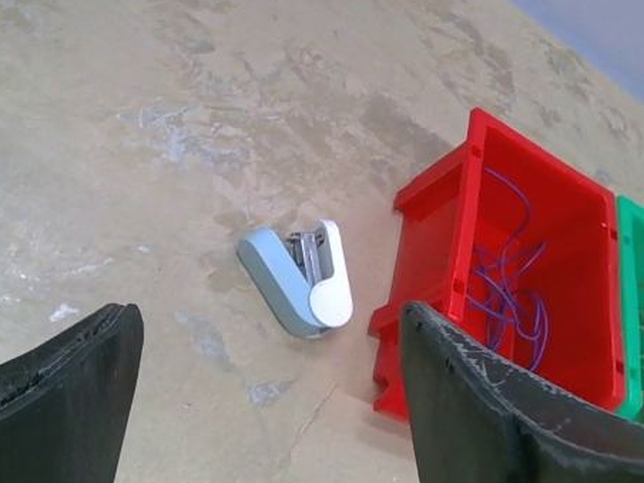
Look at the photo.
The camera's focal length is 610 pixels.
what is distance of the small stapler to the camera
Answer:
33.0 cm
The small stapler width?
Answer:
4.9 cm
